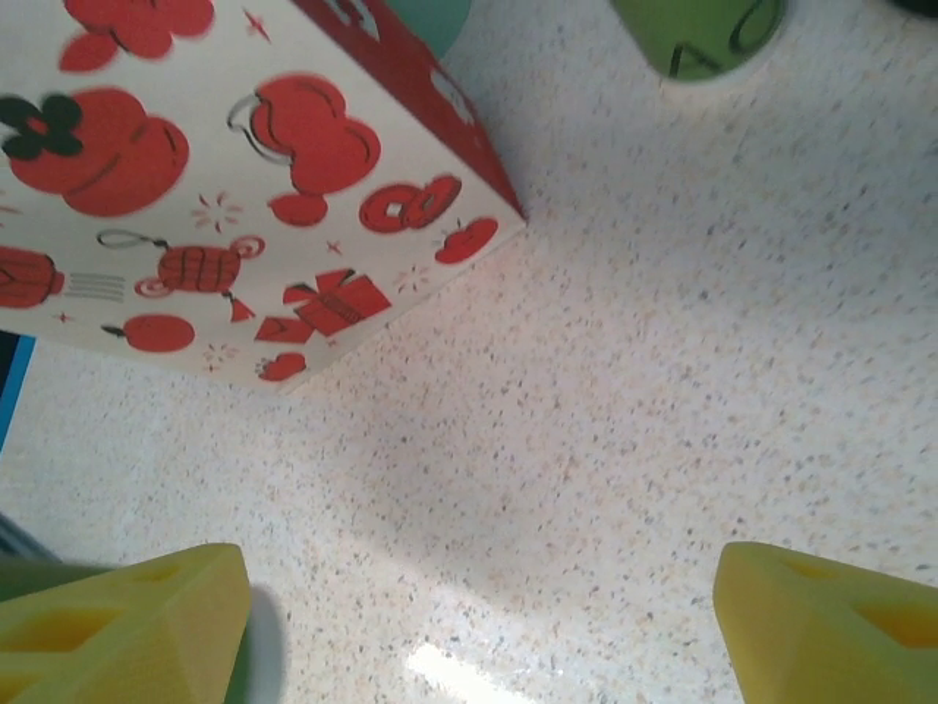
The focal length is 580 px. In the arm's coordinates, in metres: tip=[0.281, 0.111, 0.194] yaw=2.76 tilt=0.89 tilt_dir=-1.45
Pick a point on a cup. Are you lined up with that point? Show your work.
Cup: pixel (692, 40)
Going straight down, the gripper lands at: (698, 542)
Error right in the image ≈ 0.032 m
Error up in the image ≈ 0.206 m
Image right, in the arm's axes = (cos(yaw), sin(yaw)) = (cos(2.76), sin(2.76)) = (-0.928, 0.372)
Image up, in the arm's axes = (-sin(yaw), cos(yaw)) = (-0.372, -0.928)
Move = error right * image right + error up * image up = 0.032 * (-0.928, 0.372) + 0.206 * (-0.372, -0.928) = (-0.106, -0.179) m
Goal = tip + move = (0.281, 0.111) + (-0.106, -0.179) = (0.175, -0.068) m
Length of the move = sqrt((-0.106)^2 + (-0.179)^2) = 0.208 m
Lined up (within 0.02 m)? 0.208 >= 0.02, so no
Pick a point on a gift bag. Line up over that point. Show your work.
Gift bag: pixel (242, 182)
Going straight down, the gripper lands at: (698, 542)
Error right in the image ≈ -0.134 m
Error up in the image ≈ 0.142 m
Image right, in the arm's axes = (cos(yaw), sin(yaw)) = (cos(2.76), sin(2.76)) = (-0.928, 0.372)
Image up, in the arm's axes = (-sin(yaw), cos(yaw)) = (-0.372, -0.928)
Move = error right * image right + error up * image up = -0.134 * (-0.928, 0.372) + 0.142 * (-0.372, -0.928) = (0.072, -0.182) m
Goal = tip + move = (0.281, 0.111) + (0.072, -0.182) = (0.353, -0.071) m
Length of the move = sqrt(0.072^2 + (-0.182)^2) = 0.196 m
Already lined up (within 0.02 m)? 0.196 >= 0.02, so no
